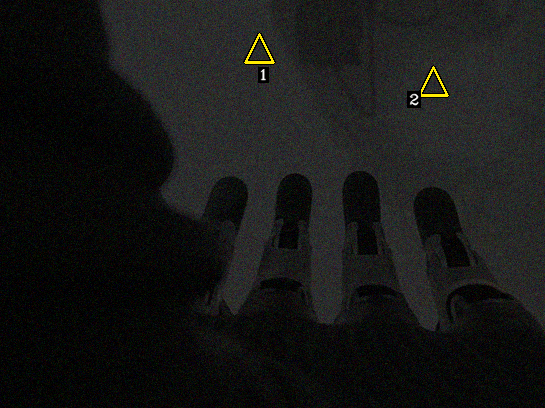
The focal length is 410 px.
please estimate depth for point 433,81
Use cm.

53.6

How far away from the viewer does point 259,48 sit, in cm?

58.9

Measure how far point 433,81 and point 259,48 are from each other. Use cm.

24.9

